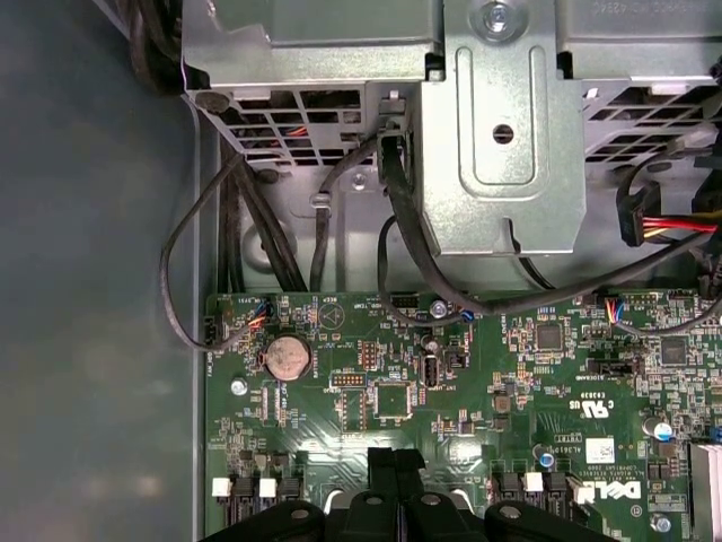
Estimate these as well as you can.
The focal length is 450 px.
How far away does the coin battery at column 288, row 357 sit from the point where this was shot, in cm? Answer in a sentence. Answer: The depth is 20.5 cm.
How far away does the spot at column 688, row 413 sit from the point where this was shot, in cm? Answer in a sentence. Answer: The depth is 20.6 cm.
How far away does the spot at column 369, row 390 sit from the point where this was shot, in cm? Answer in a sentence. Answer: The depth is 21.0 cm.
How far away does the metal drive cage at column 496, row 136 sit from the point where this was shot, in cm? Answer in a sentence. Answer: The depth is 13.2 cm.
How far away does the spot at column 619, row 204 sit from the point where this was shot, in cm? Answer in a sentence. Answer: The depth is 17.4 cm.
